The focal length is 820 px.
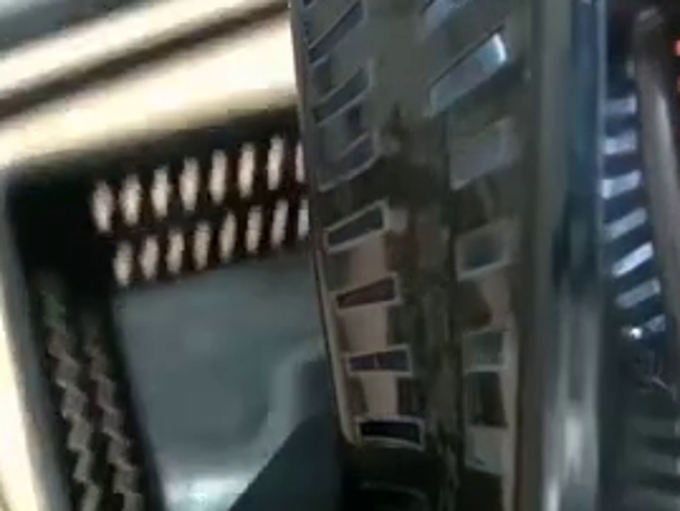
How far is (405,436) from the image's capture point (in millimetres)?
76

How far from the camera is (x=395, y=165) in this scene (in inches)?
3.04

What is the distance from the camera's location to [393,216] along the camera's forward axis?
78 millimetres

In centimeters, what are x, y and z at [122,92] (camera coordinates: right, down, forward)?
(-7.1, -5.2, 26.3)

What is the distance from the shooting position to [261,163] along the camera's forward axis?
20.3 cm

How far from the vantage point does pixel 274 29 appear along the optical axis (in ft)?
0.952

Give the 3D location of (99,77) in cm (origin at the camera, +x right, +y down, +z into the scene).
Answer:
(-8.5, -6.3, 28.8)

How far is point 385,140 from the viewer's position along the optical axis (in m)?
0.079

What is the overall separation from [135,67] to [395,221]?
233 millimetres

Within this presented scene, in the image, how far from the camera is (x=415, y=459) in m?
0.074

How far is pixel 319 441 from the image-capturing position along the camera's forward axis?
95mm

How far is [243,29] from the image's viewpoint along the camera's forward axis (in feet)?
0.965

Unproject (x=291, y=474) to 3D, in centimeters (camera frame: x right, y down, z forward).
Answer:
(-0.5, 2.3, 8.4)
